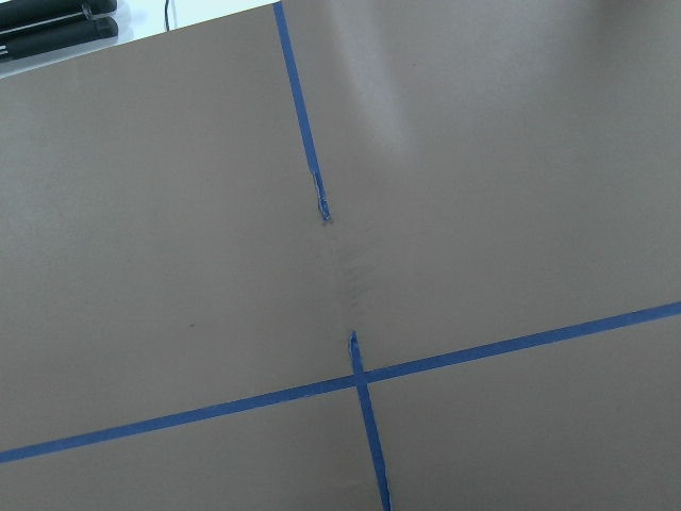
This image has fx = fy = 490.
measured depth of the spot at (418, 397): 16.7 in
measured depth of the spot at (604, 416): 15.8 in
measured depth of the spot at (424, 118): 18.8 in
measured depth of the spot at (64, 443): 17.7 in
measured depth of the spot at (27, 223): 19.9 in
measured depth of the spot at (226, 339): 17.9 in
